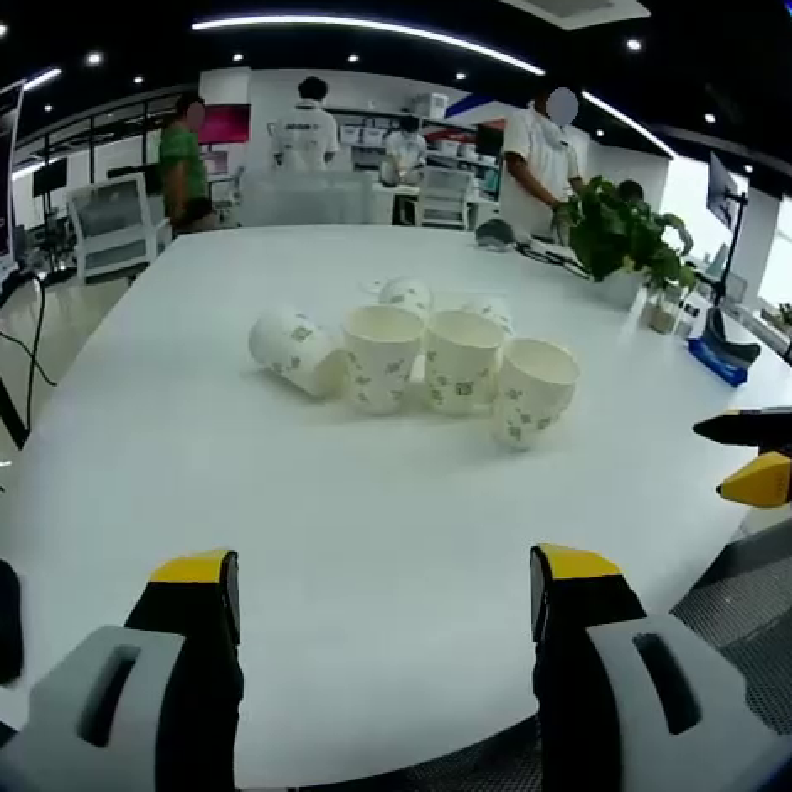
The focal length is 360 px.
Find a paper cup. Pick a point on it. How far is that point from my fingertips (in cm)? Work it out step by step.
Where the fingertips would meet: at (374, 526), depth ≈ 12.4 cm
Paper cup: at (464, 330), depth ≈ 33.5 cm
Ahead = object depth − fingertip depth = 33.5 − 12.4 = 21.1 cm
Right of the fingertips ≈ 8.3 cm
Down from the fingertips ≈ -10.7 cm
Straight-line distance = √(ahead² + right² + down²) = √(21.1² + 8.3² + (-10.7)²) = 25.1 cm
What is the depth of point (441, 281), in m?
0.672
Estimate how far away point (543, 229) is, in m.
1.348
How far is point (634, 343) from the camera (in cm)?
55.9
